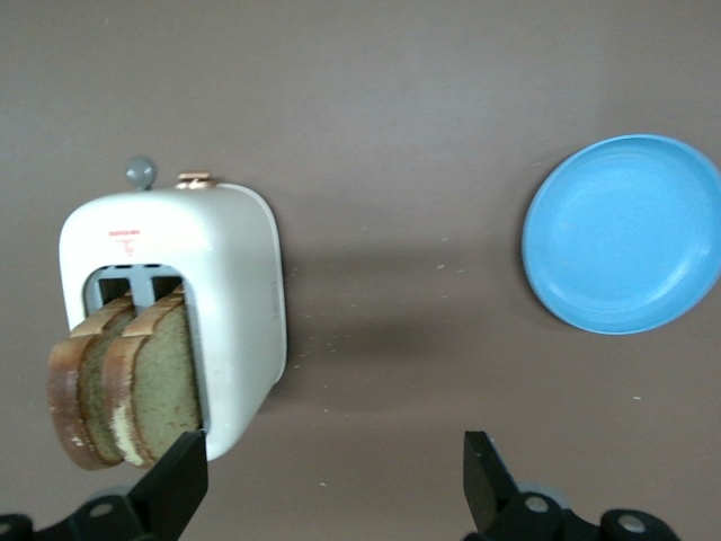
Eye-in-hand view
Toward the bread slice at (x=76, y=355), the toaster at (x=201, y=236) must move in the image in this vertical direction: down.
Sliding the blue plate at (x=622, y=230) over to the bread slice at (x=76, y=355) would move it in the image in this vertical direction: down.
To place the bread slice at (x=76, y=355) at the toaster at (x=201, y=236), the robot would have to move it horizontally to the right in the image.
